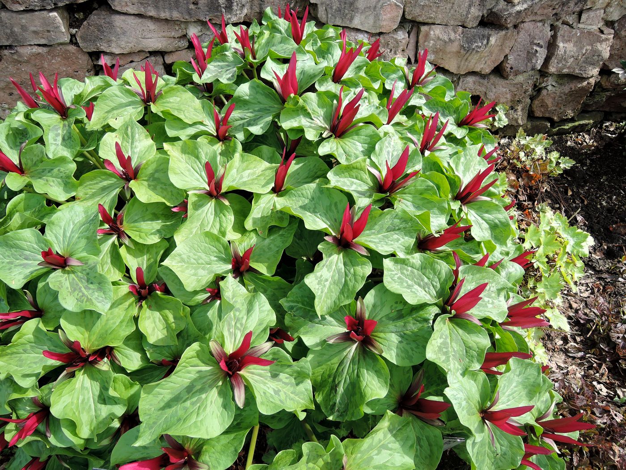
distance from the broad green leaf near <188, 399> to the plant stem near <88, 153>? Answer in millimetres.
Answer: 497 mm
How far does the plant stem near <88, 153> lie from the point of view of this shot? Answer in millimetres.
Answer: 891 mm
